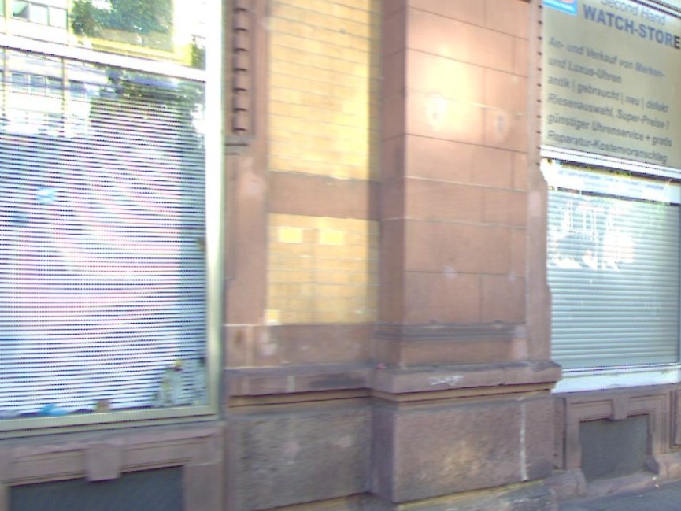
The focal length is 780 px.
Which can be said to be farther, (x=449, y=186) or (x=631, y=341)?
(x=631, y=341)

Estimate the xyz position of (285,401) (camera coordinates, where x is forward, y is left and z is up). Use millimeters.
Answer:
(4499, 300, -795)

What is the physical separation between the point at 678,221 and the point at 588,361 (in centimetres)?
148

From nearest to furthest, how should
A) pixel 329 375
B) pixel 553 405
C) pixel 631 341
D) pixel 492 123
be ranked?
1. pixel 329 375
2. pixel 492 123
3. pixel 553 405
4. pixel 631 341

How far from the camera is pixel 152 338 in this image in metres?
4.48

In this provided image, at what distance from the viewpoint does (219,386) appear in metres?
4.36

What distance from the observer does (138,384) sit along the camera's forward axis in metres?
4.47

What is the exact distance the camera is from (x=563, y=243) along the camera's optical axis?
554 cm

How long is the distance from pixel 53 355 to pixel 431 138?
2331 mm

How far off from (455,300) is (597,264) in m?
1.60

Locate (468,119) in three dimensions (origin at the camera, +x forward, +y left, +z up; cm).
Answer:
(481, -79, 81)

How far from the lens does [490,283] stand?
482 centimetres

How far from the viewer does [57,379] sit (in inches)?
169

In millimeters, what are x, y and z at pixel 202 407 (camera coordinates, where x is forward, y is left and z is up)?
(4346, 720, -788)

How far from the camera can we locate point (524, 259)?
496cm

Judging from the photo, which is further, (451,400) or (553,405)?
(553,405)

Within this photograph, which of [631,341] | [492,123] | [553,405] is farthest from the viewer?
[631,341]

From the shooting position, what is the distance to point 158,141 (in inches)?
179

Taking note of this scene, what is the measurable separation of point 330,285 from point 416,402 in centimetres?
83

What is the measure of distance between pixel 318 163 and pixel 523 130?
1.36 m

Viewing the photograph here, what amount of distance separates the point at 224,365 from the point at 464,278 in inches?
57.9

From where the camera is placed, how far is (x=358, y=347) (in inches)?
187

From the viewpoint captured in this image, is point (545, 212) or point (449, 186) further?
point (545, 212)
